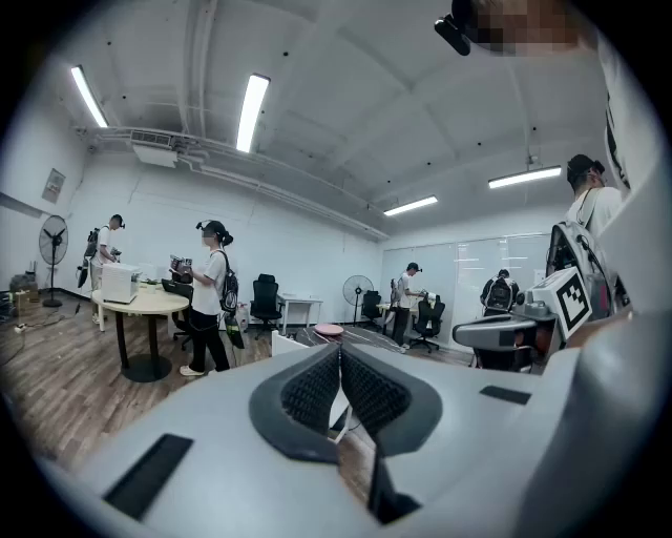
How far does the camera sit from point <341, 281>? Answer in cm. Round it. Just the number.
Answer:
401
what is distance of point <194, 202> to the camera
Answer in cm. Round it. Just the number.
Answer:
227
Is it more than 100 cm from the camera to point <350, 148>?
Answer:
yes
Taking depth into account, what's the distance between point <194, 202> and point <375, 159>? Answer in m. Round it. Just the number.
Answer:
3.63
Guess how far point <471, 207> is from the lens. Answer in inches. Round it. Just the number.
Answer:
104
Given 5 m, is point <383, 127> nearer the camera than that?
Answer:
yes
